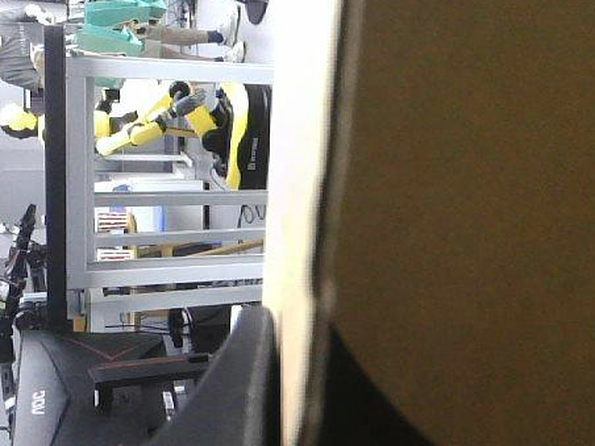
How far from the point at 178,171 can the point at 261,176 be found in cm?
123.0

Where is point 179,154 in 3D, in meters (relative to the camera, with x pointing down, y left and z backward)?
(-0.463, 0.796, -4.351)

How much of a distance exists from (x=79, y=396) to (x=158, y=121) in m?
2.367

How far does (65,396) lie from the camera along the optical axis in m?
1.659

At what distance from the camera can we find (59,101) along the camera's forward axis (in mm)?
1662

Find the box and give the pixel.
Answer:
(523,163)

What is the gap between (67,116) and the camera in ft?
5.719

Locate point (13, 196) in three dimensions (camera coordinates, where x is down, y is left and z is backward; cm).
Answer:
(-19.0, 203.0, -462.7)

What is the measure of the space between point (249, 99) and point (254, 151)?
0.912 feet

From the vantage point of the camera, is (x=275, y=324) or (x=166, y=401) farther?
(x=166, y=401)

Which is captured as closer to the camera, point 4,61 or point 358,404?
point 358,404

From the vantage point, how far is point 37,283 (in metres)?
2.051

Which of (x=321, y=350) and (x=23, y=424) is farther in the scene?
(x=23, y=424)

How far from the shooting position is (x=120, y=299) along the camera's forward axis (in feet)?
6.641

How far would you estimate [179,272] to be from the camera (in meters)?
2.048

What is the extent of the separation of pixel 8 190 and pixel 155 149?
1149 millimetres

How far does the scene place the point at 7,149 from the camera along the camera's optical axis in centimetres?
452.5

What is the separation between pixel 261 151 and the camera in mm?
3341
